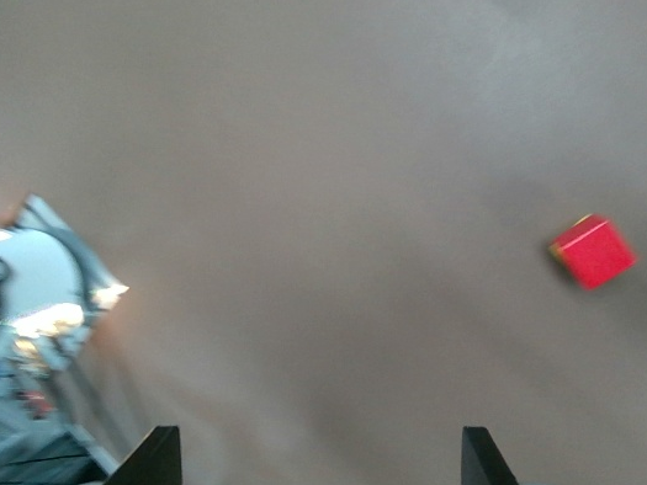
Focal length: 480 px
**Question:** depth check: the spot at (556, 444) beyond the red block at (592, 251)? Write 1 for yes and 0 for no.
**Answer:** 1

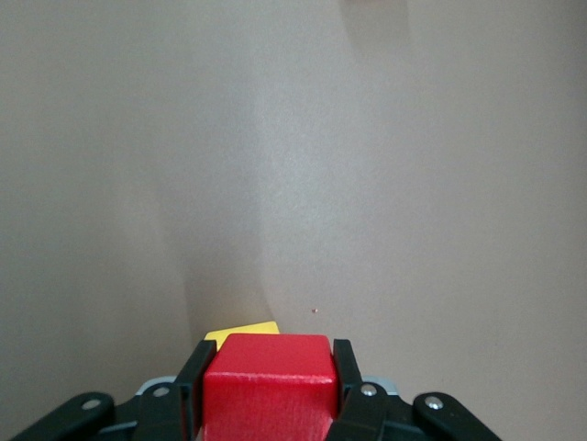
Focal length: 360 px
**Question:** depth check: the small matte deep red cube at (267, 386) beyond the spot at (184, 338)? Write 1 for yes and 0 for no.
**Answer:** 0

